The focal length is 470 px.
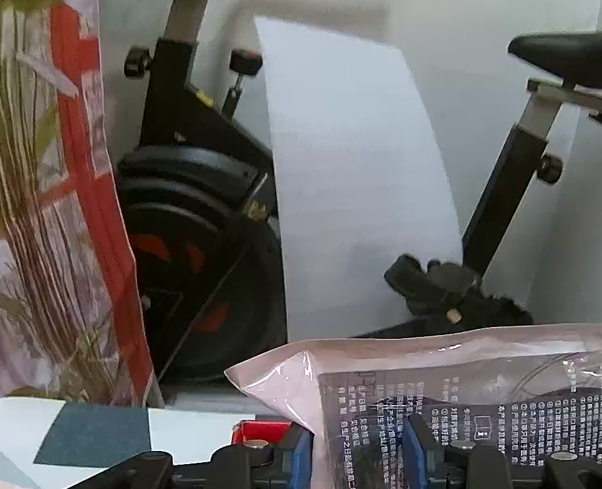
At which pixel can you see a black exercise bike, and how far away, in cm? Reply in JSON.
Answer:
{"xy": [216, 217], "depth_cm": 76.0}

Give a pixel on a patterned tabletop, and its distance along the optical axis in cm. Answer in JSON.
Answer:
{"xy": [73, 441], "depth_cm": 33.3}

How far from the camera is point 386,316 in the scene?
749 mm

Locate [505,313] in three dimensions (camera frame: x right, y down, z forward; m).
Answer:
(0.521, 0.167, 1.102)

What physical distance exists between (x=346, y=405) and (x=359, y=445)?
0.015 metres

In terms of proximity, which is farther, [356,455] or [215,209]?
[215,209]

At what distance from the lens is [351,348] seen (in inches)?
6.12

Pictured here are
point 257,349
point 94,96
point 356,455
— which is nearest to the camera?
point 356,455

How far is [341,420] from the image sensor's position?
148mm

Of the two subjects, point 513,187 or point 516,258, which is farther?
point 516,258

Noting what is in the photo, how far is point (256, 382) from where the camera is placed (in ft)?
0.486

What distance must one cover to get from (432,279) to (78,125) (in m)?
0.525

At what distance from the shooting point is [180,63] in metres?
0.666

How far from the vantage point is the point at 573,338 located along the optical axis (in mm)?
162

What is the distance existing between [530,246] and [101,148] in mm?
995

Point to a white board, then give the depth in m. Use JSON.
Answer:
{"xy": [360, 174], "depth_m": 0.720}

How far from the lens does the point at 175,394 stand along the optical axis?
0.924 metres

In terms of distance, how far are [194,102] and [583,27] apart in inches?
32.63

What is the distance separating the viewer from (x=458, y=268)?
656 mm

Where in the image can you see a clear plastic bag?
[523, 392]

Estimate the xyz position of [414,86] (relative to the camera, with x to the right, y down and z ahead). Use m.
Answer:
(0.205, -0.305, 0.834)
